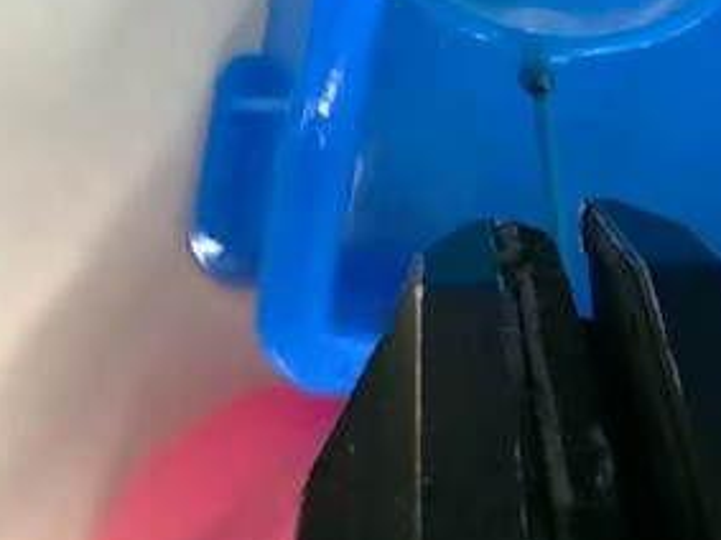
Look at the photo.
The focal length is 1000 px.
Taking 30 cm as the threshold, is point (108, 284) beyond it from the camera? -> no
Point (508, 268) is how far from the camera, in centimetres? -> 8
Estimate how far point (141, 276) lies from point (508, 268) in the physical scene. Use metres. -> 0.13
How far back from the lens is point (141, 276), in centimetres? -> 20
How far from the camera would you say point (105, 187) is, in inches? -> 8
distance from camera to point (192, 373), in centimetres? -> 20
